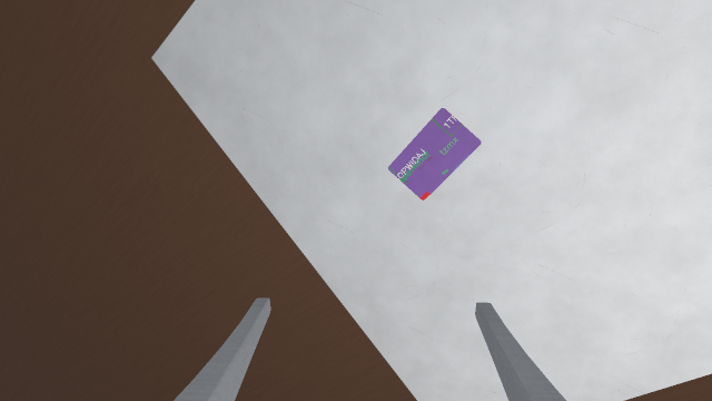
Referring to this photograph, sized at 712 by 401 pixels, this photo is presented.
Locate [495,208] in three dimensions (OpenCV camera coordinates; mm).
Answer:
(146, 9, 360)

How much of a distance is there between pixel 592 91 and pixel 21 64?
2.35 m

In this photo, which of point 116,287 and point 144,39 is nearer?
point 144,39

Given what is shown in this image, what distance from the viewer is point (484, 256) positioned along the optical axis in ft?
1.24

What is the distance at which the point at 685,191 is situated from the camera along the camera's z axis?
311mm

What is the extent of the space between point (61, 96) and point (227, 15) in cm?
183.4

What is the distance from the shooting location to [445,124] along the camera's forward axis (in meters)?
0.35

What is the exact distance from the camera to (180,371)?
198.5cm

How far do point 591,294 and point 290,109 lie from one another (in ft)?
1.24

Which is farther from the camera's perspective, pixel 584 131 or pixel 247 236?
pixel 247 236

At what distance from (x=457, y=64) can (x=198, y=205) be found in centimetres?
154.7

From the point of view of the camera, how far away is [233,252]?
5.394ft

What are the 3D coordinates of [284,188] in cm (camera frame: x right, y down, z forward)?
(-8.8, -1.4, 42.1)

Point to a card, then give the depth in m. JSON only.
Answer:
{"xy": [434, 154], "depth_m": 0.361}

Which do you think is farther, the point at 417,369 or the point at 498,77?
the point at 417,369

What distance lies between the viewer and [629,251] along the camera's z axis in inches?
13.29

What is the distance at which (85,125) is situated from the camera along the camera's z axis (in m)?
1.67

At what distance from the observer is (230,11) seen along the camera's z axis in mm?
378
